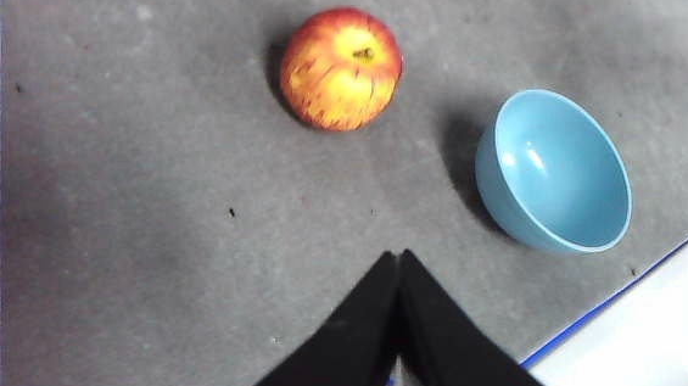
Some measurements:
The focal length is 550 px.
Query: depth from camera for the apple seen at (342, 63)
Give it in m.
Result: About 0.323 m from the camera.
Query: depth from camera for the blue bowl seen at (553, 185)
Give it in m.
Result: About 0.436 m from the camera.
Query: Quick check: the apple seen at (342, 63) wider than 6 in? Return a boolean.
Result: false
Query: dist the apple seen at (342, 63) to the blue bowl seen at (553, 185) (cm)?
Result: approx 20.9 cm
